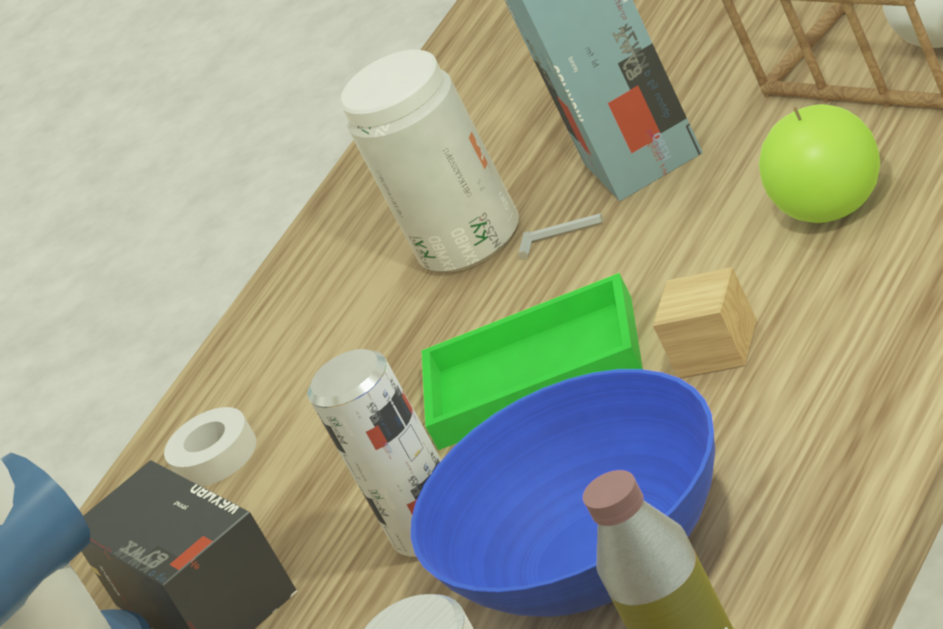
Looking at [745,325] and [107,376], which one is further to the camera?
[107,376]

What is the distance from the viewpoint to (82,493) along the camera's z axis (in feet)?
12.703

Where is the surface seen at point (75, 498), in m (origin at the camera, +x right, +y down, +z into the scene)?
(-0.492, 0.228, 3.869)

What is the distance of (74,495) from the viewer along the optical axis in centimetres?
387.5

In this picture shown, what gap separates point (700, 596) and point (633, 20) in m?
0.580

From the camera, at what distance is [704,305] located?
1.963 metres

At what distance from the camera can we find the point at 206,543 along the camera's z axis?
6.360ft

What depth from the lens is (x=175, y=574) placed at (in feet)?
6.321

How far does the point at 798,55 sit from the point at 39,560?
2.287ft

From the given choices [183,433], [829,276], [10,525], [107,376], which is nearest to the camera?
[10,525]

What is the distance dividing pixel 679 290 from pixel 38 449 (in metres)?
2.137

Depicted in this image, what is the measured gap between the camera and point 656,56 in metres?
2.161

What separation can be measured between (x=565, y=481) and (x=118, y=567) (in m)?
0.294

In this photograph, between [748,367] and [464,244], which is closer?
[748,367]

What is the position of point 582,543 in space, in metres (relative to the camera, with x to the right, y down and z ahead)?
(0.067, 0.139, 1.891)

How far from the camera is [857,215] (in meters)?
2.059

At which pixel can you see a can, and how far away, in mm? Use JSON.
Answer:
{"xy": [376, 437], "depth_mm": 1901}

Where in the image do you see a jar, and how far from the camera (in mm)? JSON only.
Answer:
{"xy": [429, 161], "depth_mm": 2160}
